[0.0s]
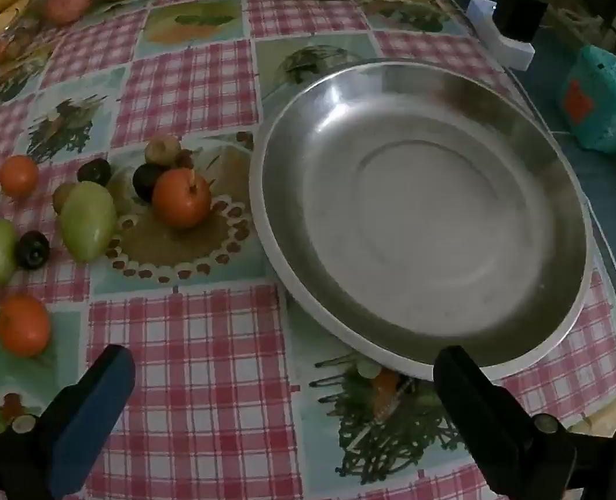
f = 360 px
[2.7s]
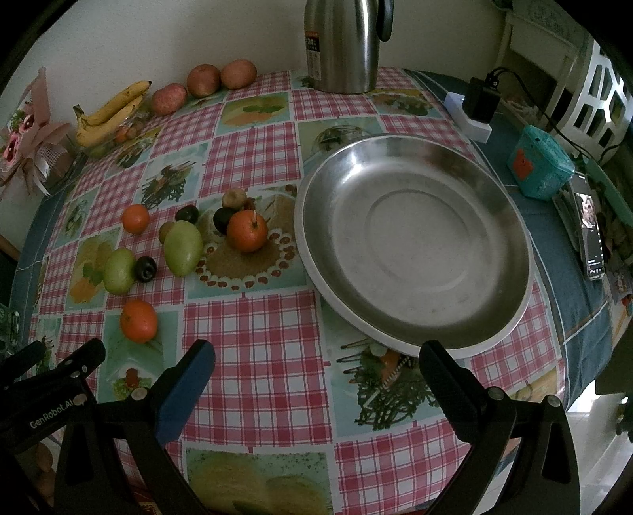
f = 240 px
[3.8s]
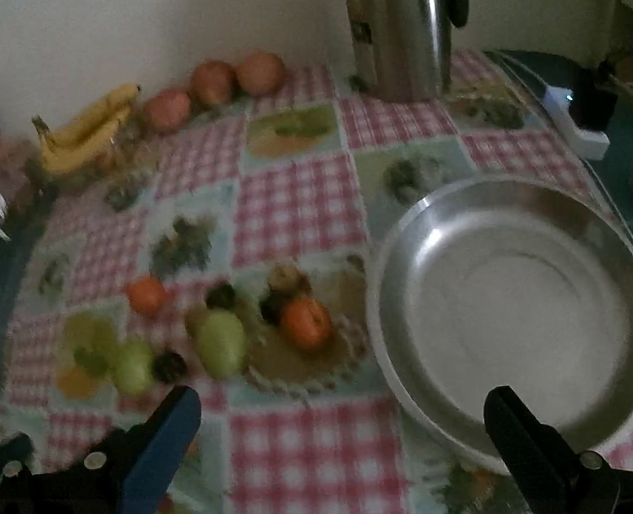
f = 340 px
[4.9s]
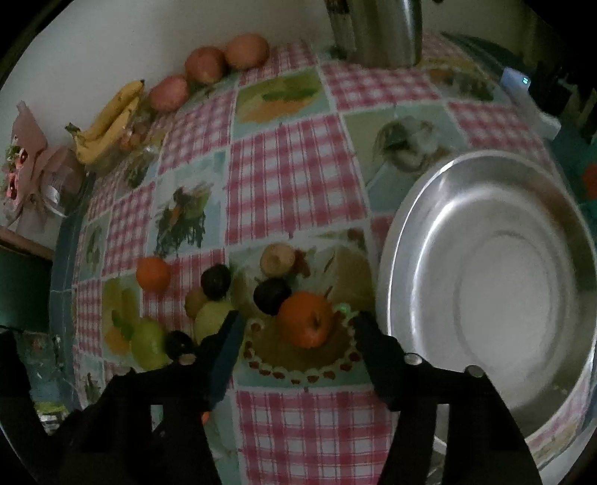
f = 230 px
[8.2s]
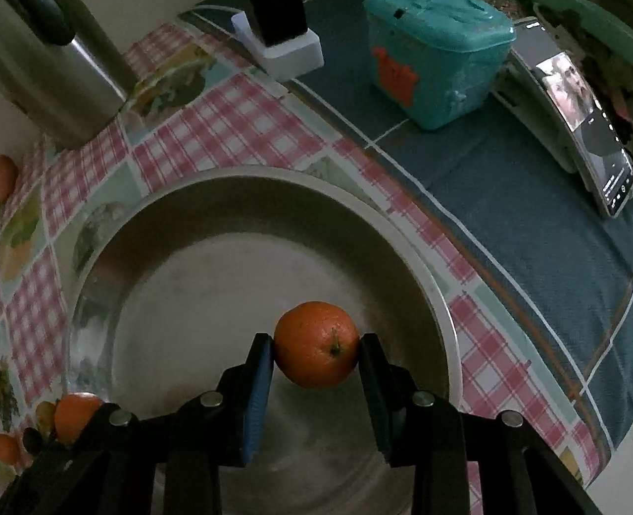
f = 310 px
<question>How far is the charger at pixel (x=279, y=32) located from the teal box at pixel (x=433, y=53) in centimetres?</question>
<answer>13.1 cm</answer>
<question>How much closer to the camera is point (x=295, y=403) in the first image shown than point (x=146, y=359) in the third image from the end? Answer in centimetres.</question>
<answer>6.8 cm</answer>
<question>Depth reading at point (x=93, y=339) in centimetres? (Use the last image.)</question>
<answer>16.2 cm</answer>
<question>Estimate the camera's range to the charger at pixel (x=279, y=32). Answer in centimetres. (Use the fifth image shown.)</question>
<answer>19.3 cm</answer>
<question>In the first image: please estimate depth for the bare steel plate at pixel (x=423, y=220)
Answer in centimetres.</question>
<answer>23.0 cm</answer>
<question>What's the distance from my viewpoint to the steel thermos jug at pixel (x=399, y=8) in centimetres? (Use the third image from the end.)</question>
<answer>29.5 cm</answer>
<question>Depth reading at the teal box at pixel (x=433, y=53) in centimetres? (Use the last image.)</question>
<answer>13.0 cm</answer>
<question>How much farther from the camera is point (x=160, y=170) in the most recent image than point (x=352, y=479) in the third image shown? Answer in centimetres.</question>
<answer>2.9 cm</answer>
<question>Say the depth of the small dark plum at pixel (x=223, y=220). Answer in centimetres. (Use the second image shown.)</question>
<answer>21.6 cm</answer>
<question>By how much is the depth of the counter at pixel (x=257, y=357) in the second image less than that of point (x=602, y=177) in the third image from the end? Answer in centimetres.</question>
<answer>8.8 cm</answer>
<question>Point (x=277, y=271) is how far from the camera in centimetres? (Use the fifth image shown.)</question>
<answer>17.6 cm</answer>
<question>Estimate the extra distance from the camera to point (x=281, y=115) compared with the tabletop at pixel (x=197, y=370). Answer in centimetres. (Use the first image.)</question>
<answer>3.6 cm</answer>
